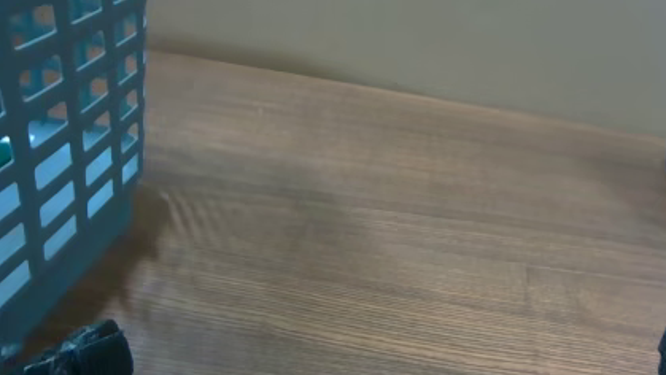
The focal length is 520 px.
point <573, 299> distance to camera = 13 inches
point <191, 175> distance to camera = 17 inches
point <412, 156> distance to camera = 19 inches
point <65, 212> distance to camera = 12 inches
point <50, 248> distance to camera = 12 inches
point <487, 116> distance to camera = 22 inches
